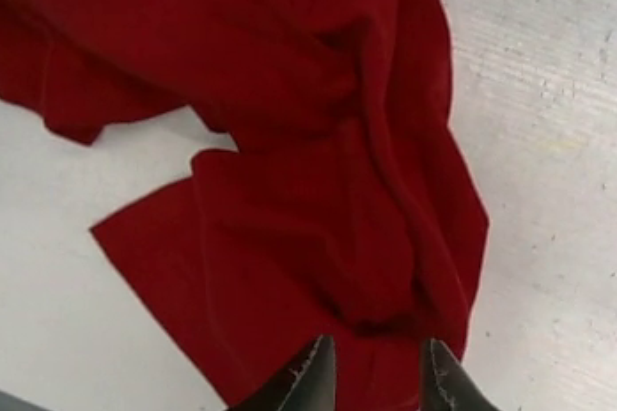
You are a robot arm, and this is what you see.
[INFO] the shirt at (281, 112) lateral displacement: Left 4.9 centimetres.
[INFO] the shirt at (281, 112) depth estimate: 30.6 centimetres.
